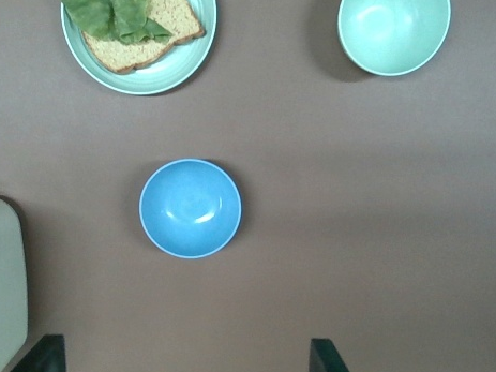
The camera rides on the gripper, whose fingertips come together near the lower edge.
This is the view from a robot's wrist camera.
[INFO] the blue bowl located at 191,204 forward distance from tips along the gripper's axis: 43.3 cm
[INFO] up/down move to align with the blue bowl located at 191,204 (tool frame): Up 2.4 cm
